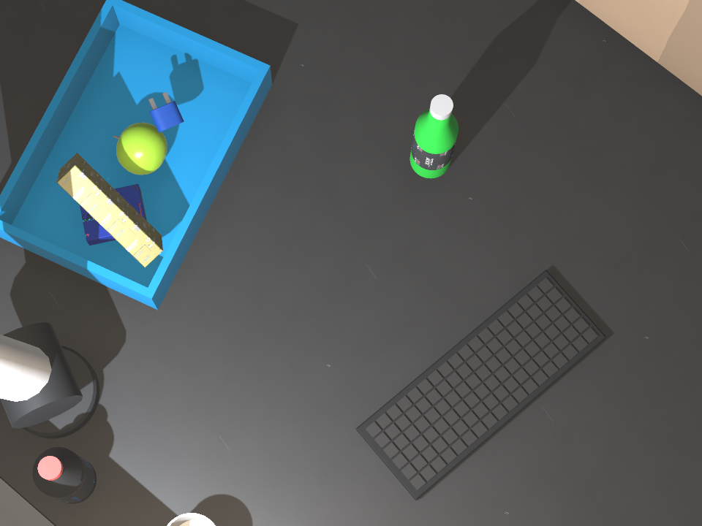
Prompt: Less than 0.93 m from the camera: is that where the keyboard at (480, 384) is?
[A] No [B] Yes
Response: [A]

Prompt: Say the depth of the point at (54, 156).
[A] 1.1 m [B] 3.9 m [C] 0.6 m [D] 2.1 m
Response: [D]

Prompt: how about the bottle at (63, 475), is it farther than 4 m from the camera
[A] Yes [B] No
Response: [B]

